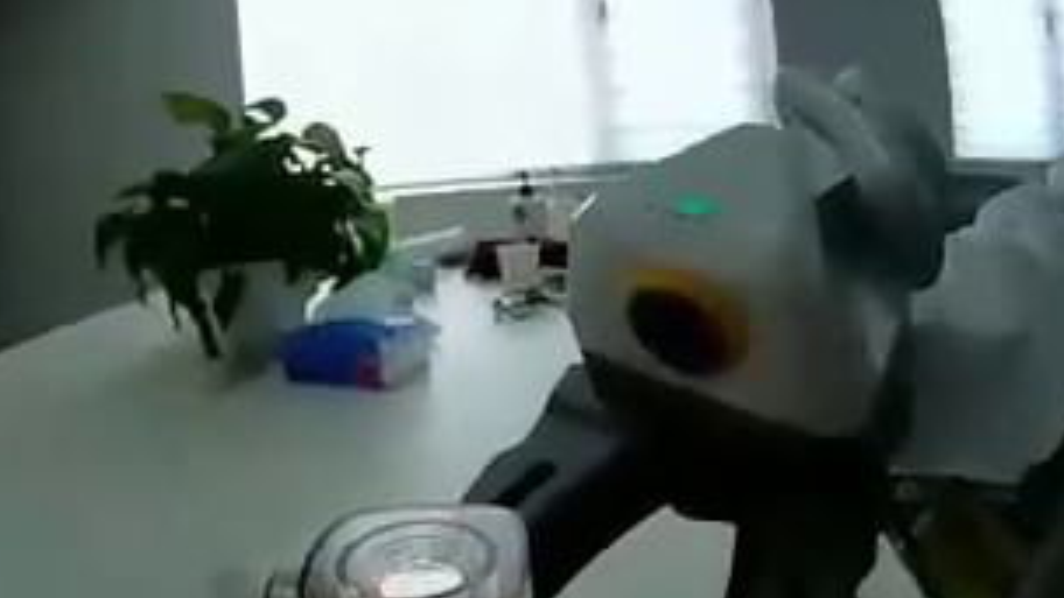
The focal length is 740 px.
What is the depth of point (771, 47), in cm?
212.2
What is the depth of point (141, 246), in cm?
92.7
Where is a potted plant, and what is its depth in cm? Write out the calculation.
Position in the image: (267, 218)
Edge pixels: (194, 323), (299, 129)
Size in the image = sqrt((299 - 194)^2 + (323 - 129)^2) = 221 px
Physical size: about 29.3 cm
Distance = focal length * physical size / size in the image = 740 * 29.3 / 221 = 98.1 cm
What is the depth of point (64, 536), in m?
0.477
